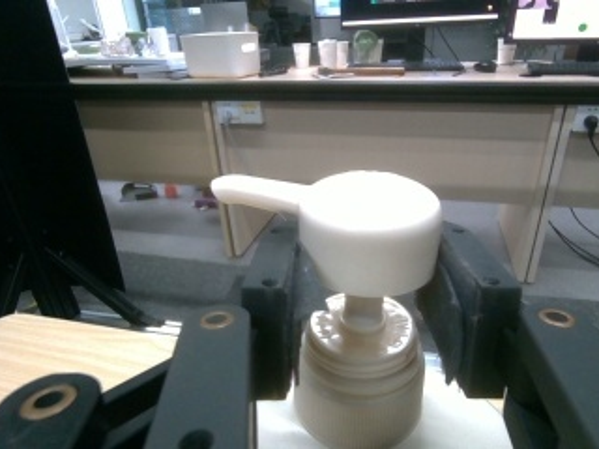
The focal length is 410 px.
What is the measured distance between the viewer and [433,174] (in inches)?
56.62

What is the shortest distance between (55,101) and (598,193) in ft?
5.479

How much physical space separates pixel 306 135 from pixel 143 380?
146.8cm

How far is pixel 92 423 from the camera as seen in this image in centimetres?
5.6

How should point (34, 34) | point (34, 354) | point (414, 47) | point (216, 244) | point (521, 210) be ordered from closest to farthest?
1. point (34, 354)
2. point (34, 34)
3. point (521, 210)
4. point (414, 47)
5. point (216, 244)

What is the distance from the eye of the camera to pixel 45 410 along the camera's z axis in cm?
5.5

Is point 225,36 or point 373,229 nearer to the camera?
point 373,229

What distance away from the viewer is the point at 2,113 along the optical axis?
117.4 centimetres

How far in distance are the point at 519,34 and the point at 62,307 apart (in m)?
1.874

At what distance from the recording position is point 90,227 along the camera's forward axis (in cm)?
136.0

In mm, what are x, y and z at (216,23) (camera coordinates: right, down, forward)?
(-887, -2166, 4433)

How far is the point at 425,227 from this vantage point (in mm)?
81

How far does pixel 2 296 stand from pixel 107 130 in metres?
0.750

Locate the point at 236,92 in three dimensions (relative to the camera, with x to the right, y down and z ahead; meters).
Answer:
(-0.145, -0.310, 0.968)

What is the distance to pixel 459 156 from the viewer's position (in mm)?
1380

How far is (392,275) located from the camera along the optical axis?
8.1 centimetres

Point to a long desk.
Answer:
(399, 85)
